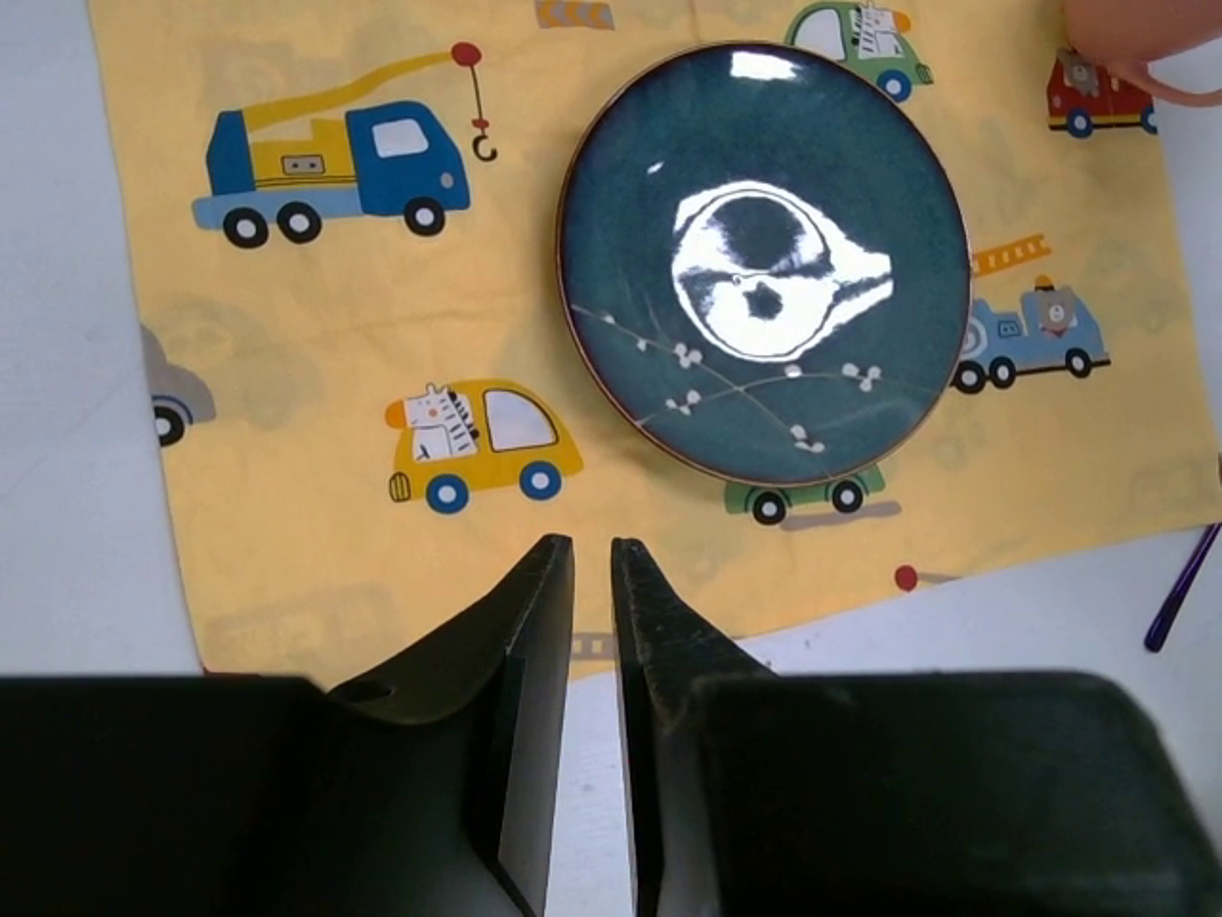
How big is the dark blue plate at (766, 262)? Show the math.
Physical span ≈ 21.1 cm
Edge pixels: (763, 44), (763, 484)
Apparent span = 484 − 44 = 440 px
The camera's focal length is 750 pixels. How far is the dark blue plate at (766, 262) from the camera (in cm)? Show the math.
Distance from the camera = focal length × physical span ÷ apparent span = 750 × 21.1 ÷ 440 = 36.0 cm
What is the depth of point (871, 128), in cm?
37.2
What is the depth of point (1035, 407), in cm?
41.6
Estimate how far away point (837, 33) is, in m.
0.394
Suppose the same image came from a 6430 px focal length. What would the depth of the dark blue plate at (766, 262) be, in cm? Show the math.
Distance from the camera = focal length × physical span ÷ apparent span = 6430 × 21.1 ÷ 440 = 308.3 cm
